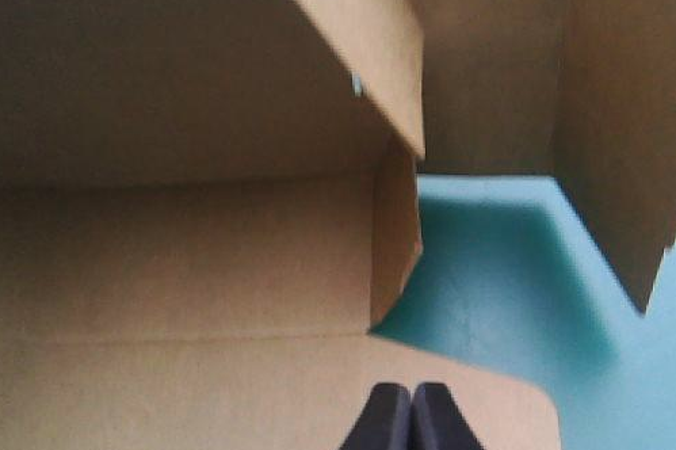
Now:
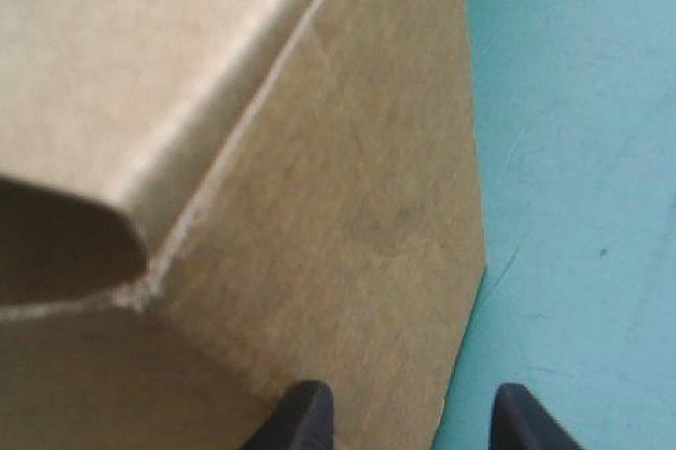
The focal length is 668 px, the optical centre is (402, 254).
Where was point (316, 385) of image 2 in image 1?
on the gripper
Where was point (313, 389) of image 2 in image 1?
on the gripper
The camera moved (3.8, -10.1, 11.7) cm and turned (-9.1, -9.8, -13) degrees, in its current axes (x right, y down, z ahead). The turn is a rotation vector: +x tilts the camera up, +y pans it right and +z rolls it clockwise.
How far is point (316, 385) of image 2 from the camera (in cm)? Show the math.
Same point in image 1: it moves with the camera, so can't triangulate
Depth ≈ 11.5 cm
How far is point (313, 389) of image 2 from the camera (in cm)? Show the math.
Same point in image 1: it moves with the camera, so can't triangulate
Depth ≈ 11.3 cm
